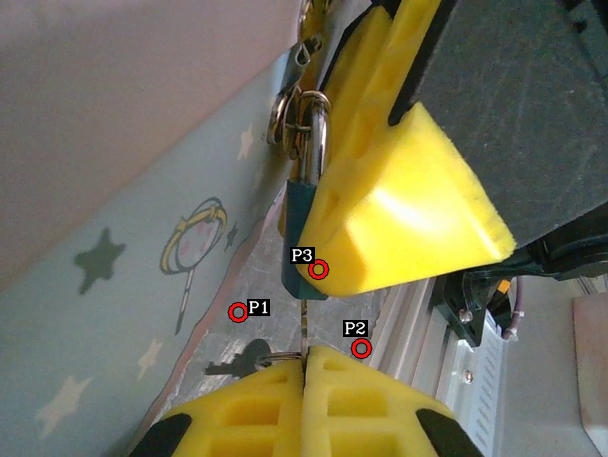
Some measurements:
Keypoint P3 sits 2.8 inches from the camera.
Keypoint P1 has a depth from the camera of 7.6 inches.
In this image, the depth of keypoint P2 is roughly 9.7 inches.
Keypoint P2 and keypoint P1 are 3.8 inches apart.
